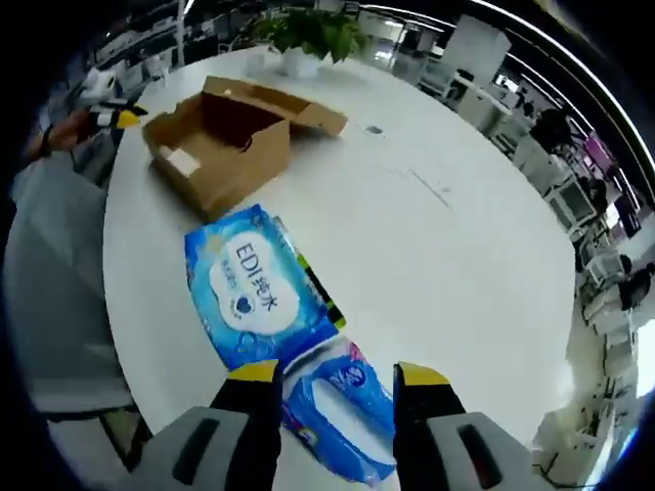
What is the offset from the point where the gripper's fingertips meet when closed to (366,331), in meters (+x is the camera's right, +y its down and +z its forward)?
(0.022, 0.021, 0.104)

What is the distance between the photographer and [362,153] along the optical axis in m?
0.370

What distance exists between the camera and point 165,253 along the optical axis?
22.6 centimetres

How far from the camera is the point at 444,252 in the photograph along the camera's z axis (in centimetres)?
30.1

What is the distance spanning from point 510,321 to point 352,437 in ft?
0.987

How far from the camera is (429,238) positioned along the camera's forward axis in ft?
1.006

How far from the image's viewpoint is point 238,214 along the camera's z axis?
22.5cm

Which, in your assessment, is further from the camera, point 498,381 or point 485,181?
point 485,181

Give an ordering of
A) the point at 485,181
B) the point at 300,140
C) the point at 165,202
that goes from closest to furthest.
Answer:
the point at 165,202 → the point at 300,140 → the point at 485,181

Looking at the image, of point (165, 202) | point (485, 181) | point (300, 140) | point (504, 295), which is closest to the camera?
point (165, 202)

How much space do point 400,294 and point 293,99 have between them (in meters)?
0.448

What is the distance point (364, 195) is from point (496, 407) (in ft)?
1.277

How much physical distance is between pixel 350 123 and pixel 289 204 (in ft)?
0.947

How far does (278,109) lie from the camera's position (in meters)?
0.381

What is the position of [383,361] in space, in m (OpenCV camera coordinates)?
(0.051, 0.109, 0.218)

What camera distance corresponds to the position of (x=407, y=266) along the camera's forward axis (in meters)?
0.278

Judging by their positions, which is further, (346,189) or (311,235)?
(346,189)

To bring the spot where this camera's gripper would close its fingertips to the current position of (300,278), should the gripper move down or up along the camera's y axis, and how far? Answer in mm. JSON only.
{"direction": "up", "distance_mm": 41}

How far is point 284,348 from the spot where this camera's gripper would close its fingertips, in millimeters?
73

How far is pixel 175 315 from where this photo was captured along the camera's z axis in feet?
0.648

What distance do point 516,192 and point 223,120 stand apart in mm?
795

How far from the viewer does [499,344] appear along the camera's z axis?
24.6cm

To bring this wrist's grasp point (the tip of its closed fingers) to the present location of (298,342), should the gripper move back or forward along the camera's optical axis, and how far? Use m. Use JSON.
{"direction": "forward", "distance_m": 0.044}

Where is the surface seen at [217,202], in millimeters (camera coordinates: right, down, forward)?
(-151, -77, 235)

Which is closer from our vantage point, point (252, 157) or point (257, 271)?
point (257, 271)

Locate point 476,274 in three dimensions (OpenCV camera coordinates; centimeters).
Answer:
(22.2, 1.8, 29.5)

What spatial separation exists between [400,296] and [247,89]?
1.882 ft
